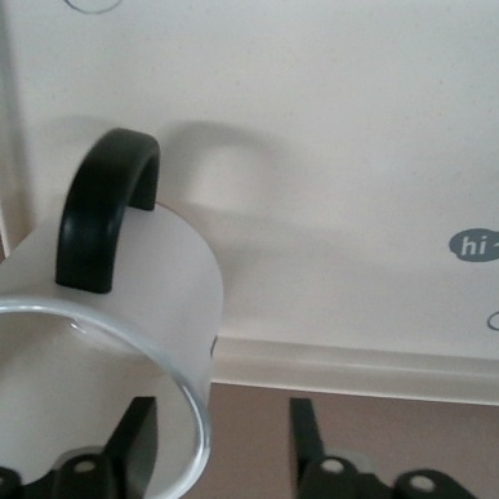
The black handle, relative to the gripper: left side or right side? left
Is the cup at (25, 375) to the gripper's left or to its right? left
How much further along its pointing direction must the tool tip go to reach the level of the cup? 3.0 centimetres
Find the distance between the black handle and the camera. 13.7 centimetres
